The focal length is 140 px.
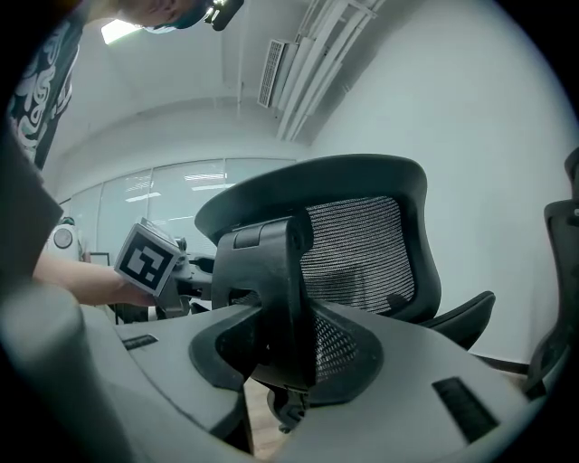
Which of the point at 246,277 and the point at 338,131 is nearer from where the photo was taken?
the point at 246,277

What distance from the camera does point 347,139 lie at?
1.275 metres

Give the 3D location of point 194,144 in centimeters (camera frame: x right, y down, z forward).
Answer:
(-133.2, -120.8, 148.2)

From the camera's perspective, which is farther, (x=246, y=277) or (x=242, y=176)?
(x=242, y=176)

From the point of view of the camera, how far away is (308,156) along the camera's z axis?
2.019 m

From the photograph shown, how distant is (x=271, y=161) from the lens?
1824 mm

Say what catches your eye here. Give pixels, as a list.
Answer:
- black back support [266, 290]

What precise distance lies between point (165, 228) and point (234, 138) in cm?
152.4

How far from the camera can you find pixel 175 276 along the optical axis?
0.489 ft

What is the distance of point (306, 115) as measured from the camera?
4.834 feet

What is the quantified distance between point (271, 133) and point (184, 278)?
92.01 inches

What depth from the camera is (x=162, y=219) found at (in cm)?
131.2

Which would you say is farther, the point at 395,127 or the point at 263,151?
the point at 263,151

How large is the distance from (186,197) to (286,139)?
1.664m

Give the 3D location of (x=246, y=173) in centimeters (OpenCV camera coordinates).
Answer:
(-57.8, -77.2, 169.9)

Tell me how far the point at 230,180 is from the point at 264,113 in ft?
4.467

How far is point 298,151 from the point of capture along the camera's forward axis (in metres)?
1.982

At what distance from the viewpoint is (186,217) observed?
141.9cm
